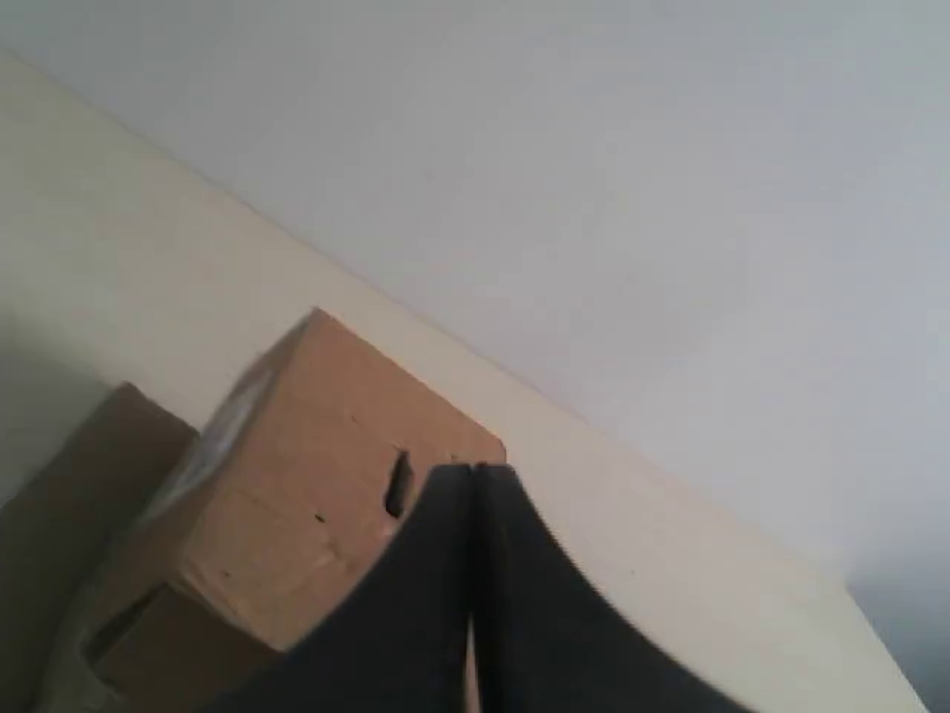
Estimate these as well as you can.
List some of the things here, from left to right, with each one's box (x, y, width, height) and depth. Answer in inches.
- brown cardboard box: [0, 385, 196, 327], 12.1 in
- brown cardboard box: [85, 312, 420, 401], 10.6 in

